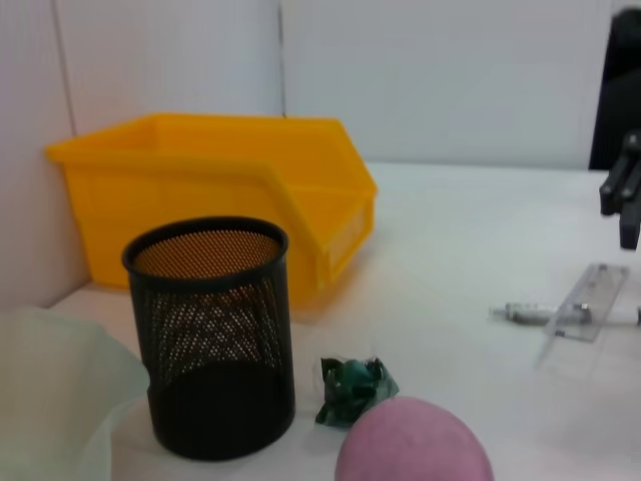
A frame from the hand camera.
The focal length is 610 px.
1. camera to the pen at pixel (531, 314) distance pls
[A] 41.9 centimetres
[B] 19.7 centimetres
A
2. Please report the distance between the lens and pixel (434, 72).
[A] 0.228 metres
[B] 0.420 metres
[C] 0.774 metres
C
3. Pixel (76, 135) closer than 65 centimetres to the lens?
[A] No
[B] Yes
B
